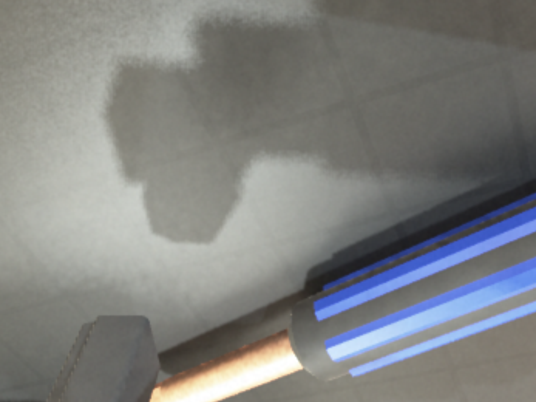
Operator: Should the hand be moved left or right to match up with the spot at pixel 209,300?
Robot: Left
Operator: Give the along-axis distance from the fingertip plane to the screwdriver.
Robot: Roughly 0.5 cm
Operator: How far must I translate sideways so my jaws align with the screwdriver?
Robot: Right: 1.0 cm
Operator: What forward advance puts the fingertips level with the spot at pixel 209,300?
Robot: Roughly 2.6 cm
